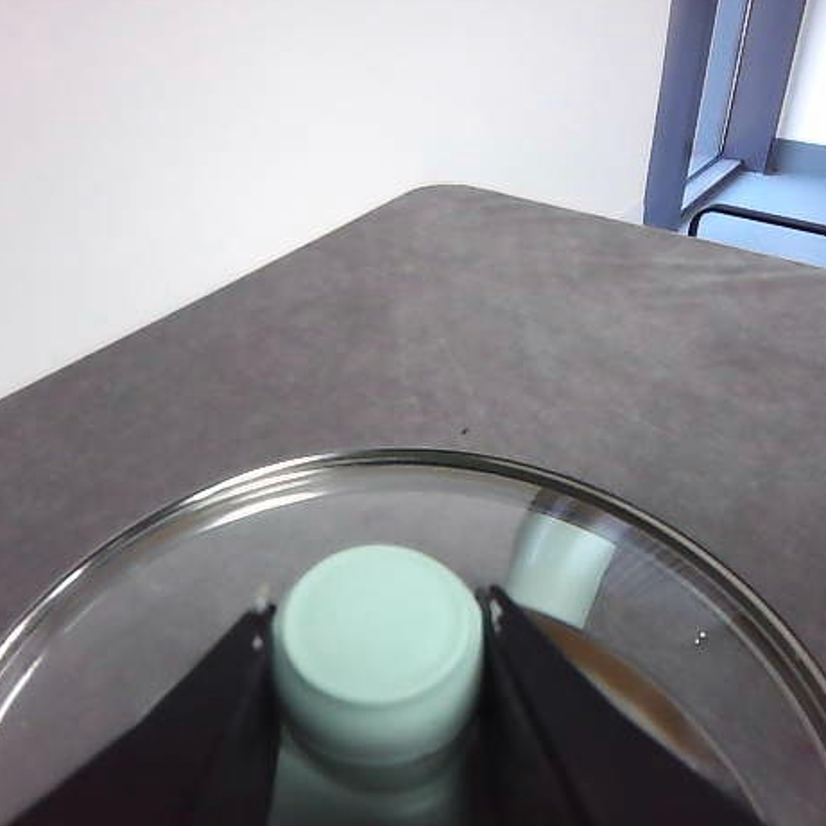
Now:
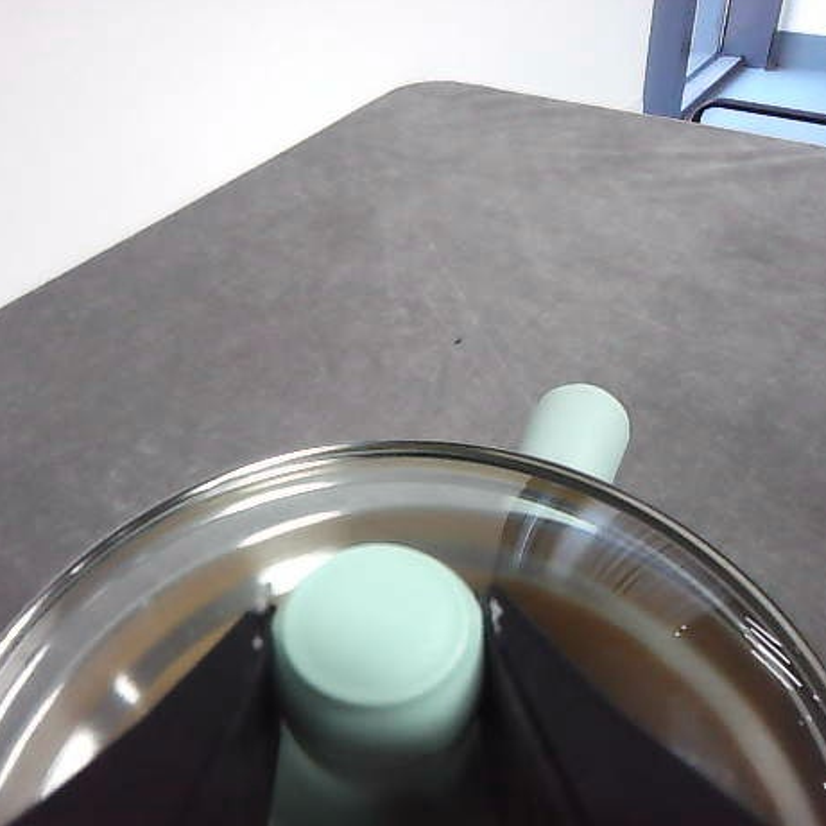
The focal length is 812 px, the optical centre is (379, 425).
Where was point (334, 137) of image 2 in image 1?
[355, 232]
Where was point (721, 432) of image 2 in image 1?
[705, 530]
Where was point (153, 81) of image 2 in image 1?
[194, 180]
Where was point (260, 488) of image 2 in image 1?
moved
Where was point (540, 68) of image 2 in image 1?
[547, 173]
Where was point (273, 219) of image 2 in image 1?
[296, 307]
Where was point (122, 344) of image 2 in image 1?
[153, 419]
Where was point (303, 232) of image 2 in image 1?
[324, 320]
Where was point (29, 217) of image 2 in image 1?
[74, 298]
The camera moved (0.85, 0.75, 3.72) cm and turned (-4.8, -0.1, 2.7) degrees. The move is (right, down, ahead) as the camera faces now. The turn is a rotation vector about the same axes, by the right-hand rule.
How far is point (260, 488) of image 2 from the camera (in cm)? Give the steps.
Same point in image 1: it moved, so can't triangulate
Depth by eye ≈ 17.7 cm
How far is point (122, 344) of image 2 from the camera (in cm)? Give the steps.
Same point in image 1: (153, 419)
Lens distortion: small
With the camera's turn undone = (153, 419) rotated by (4.8, 0.1, -2.7) degrees = (152, 361)
Disparity in x = 152 - 122 = 30 px
Pixels from centre = 152 - 379 = -227 px
Depth = (focal length × move right - pixels from centre × move ahead) / disparity = (812 × 0.85 - (-227) × 3.72) / 30 = (690.2 - (-844.44)) / 30 = 1534.64 / 30 = 51.2 cm
